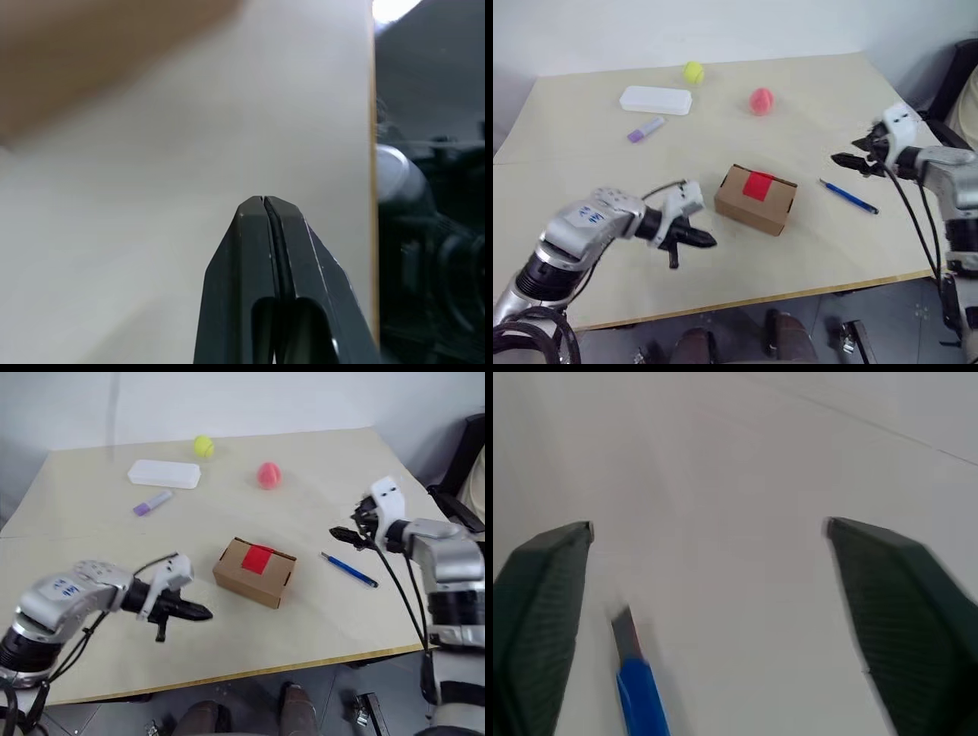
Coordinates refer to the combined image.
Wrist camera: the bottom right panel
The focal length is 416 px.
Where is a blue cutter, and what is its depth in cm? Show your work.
Location: (636, 693)
Endpoints: (617, 687), (654, 678)
Apparent size = sqrt((654 - 617)^2 + (687 - 678)^2) = 38 px
Actual size ≈ 1.2 cm
Distance = focal length * actual size / apparent size = 416 * 1.2 / 38 = 13.1 cm
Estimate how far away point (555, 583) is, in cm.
7.3
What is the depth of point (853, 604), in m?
0.090
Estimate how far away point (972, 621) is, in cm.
6.2
